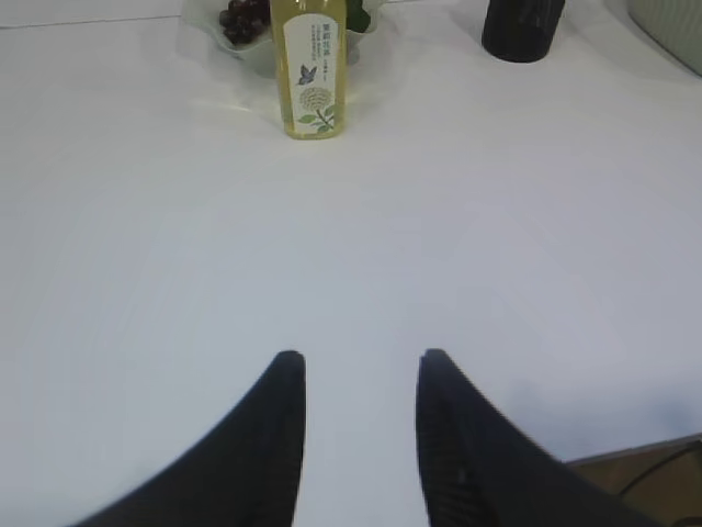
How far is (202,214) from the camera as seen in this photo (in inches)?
18.41

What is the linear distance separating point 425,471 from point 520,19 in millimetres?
574

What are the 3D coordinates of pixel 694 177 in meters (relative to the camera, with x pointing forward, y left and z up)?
(0.509, -0.321, 0.063)

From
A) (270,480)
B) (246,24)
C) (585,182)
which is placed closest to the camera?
(270,480)

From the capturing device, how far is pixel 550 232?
463mm

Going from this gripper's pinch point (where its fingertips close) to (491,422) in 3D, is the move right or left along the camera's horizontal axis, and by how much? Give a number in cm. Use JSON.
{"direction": "right", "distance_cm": 2.0}

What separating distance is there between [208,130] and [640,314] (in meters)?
0.416

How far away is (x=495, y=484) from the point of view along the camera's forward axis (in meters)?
0.070

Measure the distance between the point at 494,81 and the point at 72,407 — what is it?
505 mm

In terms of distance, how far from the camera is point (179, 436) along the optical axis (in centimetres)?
35.1

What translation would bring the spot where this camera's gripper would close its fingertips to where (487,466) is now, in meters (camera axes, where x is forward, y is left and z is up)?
(-0.045, -0.016, 0.005)

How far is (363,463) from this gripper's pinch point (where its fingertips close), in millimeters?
245

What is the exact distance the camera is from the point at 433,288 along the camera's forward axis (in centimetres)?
42.5

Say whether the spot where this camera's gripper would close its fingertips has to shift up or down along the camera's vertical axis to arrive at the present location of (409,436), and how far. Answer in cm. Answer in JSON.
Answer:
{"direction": "down", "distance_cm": 8.9}

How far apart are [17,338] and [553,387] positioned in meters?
0.382

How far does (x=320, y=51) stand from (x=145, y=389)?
0.298 m

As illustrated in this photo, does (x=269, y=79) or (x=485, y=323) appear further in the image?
(x=269, y=79)

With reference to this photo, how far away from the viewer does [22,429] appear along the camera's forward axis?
1.153ft

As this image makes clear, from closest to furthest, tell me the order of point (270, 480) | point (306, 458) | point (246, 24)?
1. point (270, 480)
2. point (306, 458)
3. point (246, 24)

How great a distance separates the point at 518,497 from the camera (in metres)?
0.067

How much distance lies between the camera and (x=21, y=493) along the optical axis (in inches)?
12.91

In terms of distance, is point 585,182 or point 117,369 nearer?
point 117,369

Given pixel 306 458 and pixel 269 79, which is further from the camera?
pixel 269 79

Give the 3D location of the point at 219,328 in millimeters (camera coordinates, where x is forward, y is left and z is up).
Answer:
(399, 97, -62)

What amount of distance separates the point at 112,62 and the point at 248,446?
0.625 meters

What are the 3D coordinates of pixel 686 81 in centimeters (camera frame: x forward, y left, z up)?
(60.3, -37.1, 18.1)

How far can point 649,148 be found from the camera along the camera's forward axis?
20.97 inches
